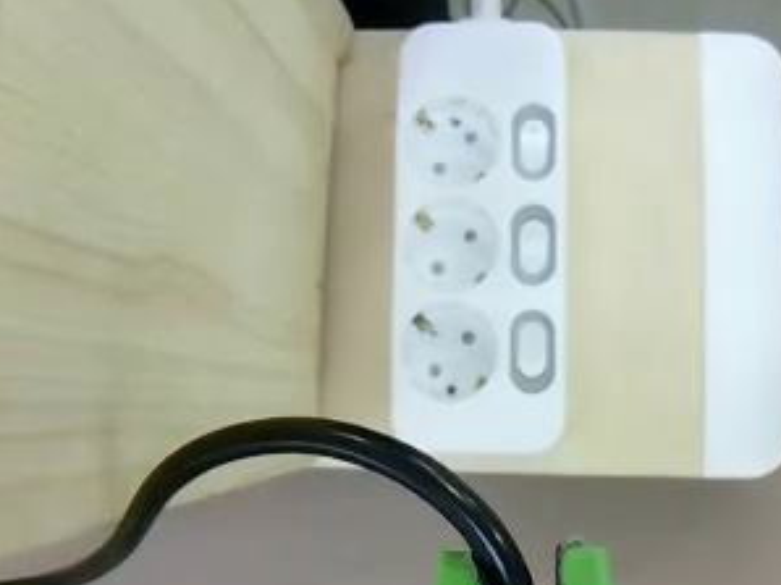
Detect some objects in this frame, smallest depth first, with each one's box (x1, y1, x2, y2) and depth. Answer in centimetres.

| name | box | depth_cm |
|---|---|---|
| white power strip | [390, 21, 569, 454] | 37.0 |
| light wooden board | [322, 31, 705, 477] | 40.3 |

